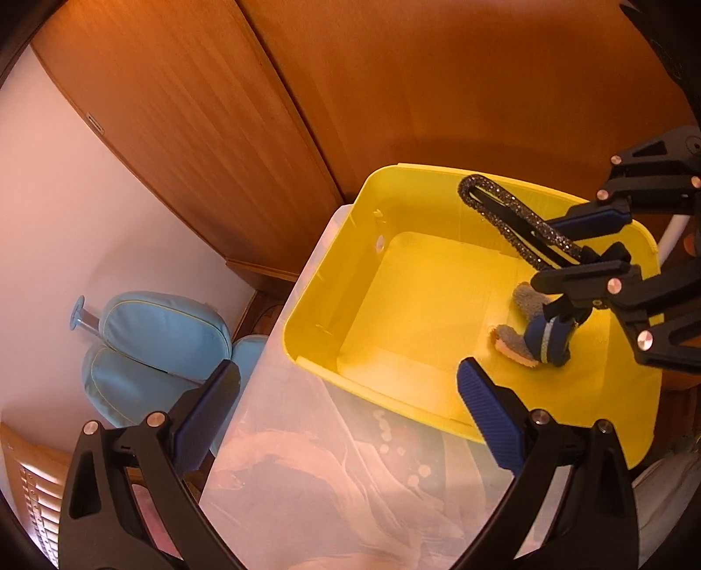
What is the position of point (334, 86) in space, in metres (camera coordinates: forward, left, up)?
(0.276, 0.017, 0.260)

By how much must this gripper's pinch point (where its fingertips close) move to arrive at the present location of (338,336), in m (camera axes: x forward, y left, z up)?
(0.179, 0.011, -0.021)

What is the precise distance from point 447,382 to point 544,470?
235 mm

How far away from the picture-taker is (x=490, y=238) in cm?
30.1

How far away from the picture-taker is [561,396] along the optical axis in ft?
0.672

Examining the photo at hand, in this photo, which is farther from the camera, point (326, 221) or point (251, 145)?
point (326, 221)

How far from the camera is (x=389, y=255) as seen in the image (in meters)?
0.363

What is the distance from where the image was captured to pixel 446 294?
0.310 metres

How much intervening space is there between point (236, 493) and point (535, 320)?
0.430 meters

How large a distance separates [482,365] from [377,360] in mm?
119

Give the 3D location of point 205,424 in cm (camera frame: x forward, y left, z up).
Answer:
(7.5, 4.9, -4.7)

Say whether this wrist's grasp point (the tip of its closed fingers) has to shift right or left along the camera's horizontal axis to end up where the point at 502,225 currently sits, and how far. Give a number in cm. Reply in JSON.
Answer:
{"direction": "right", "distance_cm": 8.4}

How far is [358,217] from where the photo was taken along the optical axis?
279 millimetres

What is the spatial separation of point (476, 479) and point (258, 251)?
33.56 inches

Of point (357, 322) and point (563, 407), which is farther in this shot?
point (357, 322)

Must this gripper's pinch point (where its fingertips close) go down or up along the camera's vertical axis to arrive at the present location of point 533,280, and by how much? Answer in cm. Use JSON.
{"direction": "up", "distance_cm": 3.8}

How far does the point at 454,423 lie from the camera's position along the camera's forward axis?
146 mm

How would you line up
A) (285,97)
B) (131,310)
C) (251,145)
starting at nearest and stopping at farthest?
(285,97)
(251,145)
(131,310)

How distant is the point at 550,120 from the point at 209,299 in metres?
1.244

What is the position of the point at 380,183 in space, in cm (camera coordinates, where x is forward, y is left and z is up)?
(29.1, -3.7, 11.9)

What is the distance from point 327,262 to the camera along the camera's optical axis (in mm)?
252

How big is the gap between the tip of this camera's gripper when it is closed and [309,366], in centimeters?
7.6

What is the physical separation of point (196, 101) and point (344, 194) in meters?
0.329

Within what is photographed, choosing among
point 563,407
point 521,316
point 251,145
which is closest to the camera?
point 563,407

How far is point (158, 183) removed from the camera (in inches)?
25.74

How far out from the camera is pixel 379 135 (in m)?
0.330

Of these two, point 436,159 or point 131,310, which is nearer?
point 436,159
